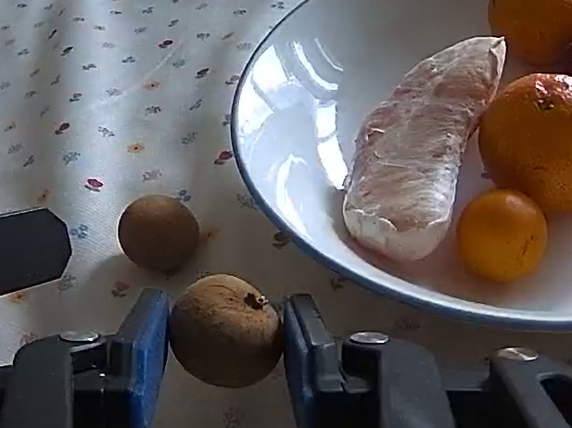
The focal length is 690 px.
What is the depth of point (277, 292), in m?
0.205
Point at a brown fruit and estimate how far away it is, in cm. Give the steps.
Location: (222, 321)
Opposite edges: (184, 291), (267, 375)
Size in the image = √((267 - 184)² + (375 - 291)²) = 118 px
Actual size ≈ 2.2 cm
Distance from the camera = focal length · actual size / size in the image = 690 · 2.2 / 118 = 12.9 cm
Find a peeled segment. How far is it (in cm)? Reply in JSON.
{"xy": [413, 137], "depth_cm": 20.4}
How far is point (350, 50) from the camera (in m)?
0.265
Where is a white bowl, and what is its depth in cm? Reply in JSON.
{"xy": [336, 58], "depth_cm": 26.1}
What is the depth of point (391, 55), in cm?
26.7
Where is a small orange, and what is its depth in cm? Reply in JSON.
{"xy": [546, 137], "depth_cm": 17.8}
